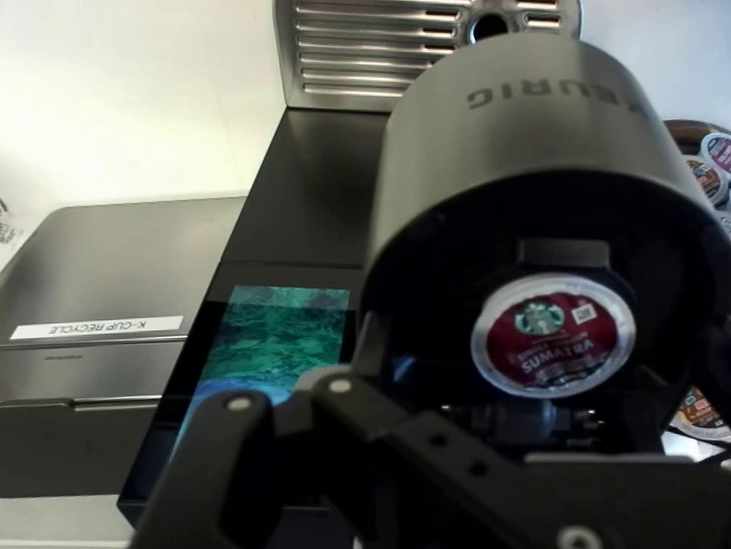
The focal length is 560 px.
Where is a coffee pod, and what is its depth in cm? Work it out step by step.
Location: (553, 335)
Opposite edges: (470, 335), (636, 335)
Apparent size = 636 − 470 = 166 px
Physical size ≈ 5.0 cm
Depth = focal length × physical size / apparent size = 560 × 5.0 / 166 = 16.9 cm
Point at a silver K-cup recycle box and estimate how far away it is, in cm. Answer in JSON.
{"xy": [90, 283], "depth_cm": 42.4}
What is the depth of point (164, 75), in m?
0.423
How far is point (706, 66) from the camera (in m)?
0.419
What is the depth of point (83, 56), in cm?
41.2
